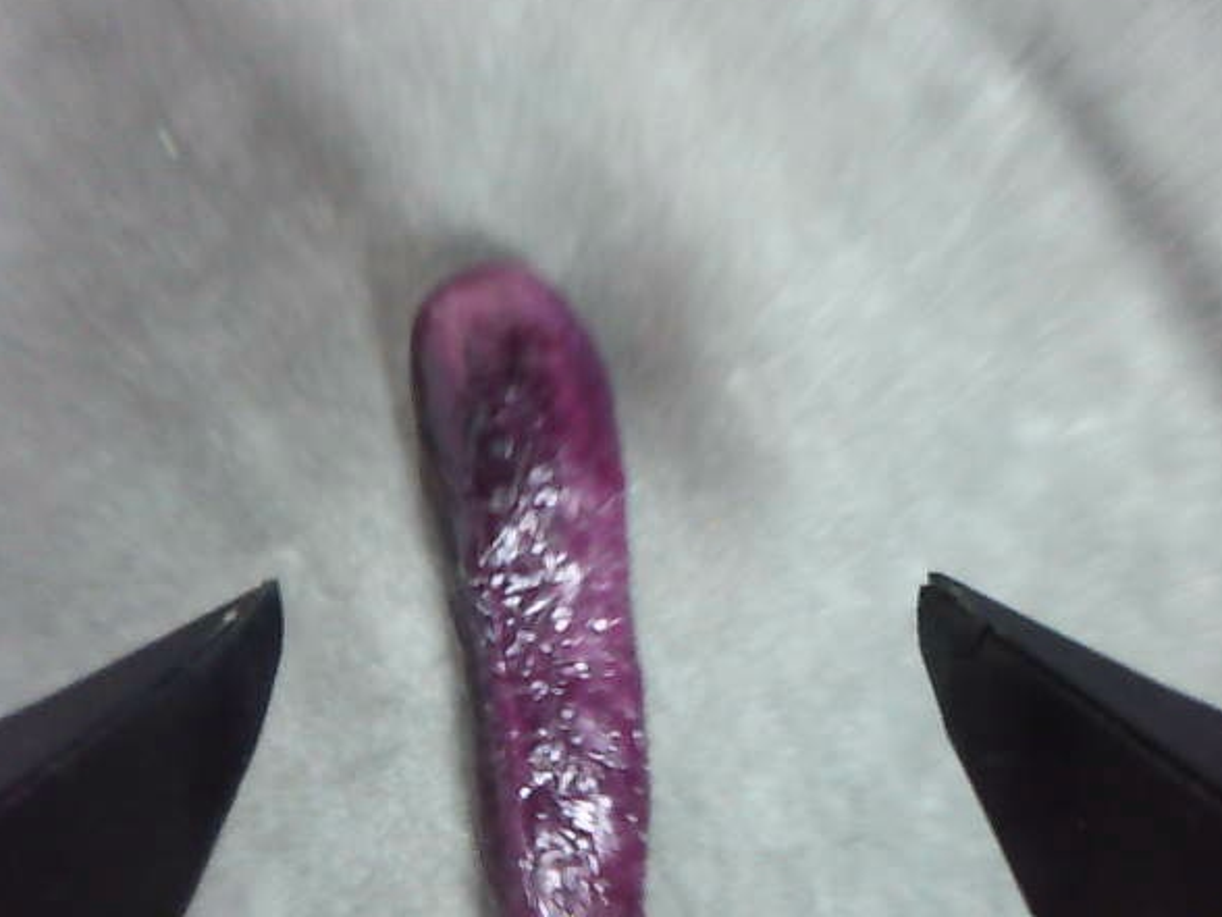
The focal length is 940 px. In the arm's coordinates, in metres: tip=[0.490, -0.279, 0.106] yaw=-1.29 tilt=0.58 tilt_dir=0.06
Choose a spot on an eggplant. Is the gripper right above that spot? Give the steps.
Eggplant: pixel (512, 391)
Spot straight below the gripper: (564, 611)
Error right in the image ≈ -0.010 m
Error up in the image ≈ 0.044 m
Image right, in the arm's axes = (cos(yaw), sin(yaw)) = (cos(-1.29), sin(-1.29)) = (0.277, -0.961)
Image up, in the arm's axes = (-sin(yaw), cos(yaw)) = (0.961, 0.277)
Move = error right * image right + error up * image up = -0.010 * (0.277, -0.961) + 0.044 * (0.961, 0.277) = (0.040, 0.022) m
New position = tip + move = (0.490, -0.279) + (0.040, 0.022) = (0.530, -0.257) m
Distance to move = sqrt(0.040^2 + 0.022^2) = 0.046 m
Lined up (within 0.02 m)? 0.046 >= 0.02, so no
